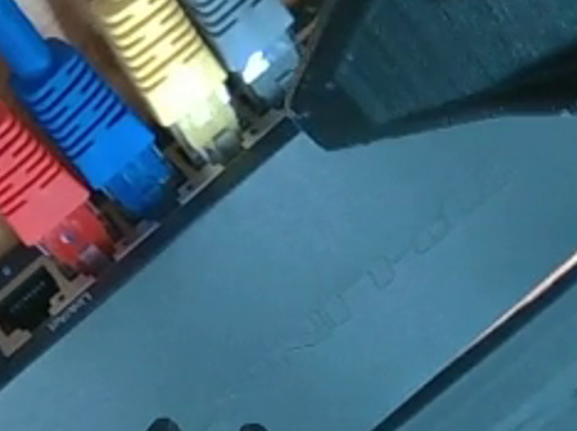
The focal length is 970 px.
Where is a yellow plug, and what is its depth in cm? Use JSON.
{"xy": [149, 30], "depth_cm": 14.4}
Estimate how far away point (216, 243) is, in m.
0.17
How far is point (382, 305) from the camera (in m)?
0.21
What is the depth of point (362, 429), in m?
0.24
